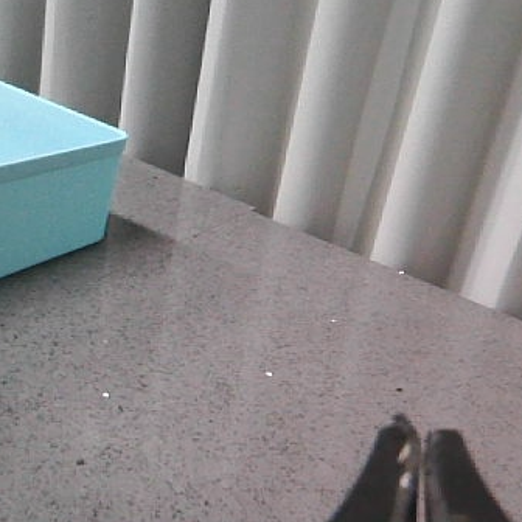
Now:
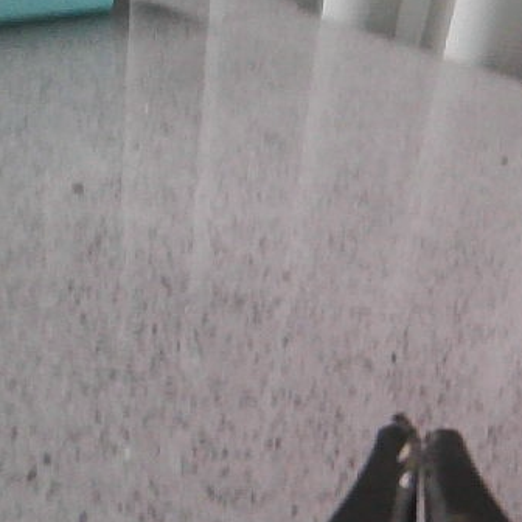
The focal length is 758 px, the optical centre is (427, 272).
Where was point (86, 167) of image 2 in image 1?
[81, 432]
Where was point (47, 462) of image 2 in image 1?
out of view
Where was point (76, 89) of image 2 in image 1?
[74, 343]
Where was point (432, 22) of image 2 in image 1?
[362, 230]
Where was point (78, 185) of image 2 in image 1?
[76, 452]
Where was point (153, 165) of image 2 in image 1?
[128, 425]
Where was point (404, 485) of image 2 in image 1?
on the gripper
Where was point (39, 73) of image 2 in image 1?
[46, 328]
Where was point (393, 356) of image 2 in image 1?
out of view
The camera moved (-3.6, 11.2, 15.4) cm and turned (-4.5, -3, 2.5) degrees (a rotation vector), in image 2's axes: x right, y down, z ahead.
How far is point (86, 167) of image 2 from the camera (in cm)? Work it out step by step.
Same point in image 1: (81, 432)
Lens distortion: small
Without the rotation = (81, 432) rotated by (4.5, 3, -2.5) degrees = (138, 381)
Disparity in y = 381 - 167 = 214 px
Pixels from centre = 381 - 272 = 109 px
Depth = (focal length × move down - pixels from centre × move ahead) / disparity = (758 × 11.2 - 109 × 15.4) / 214 = (8489.6 - 1678.6) / 214 = 6811 / 214 = 31.8 cm
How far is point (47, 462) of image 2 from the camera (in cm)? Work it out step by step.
Same point in image 1: out of view, so can't triangulate
Estimated depth ≈ 18.7 cm
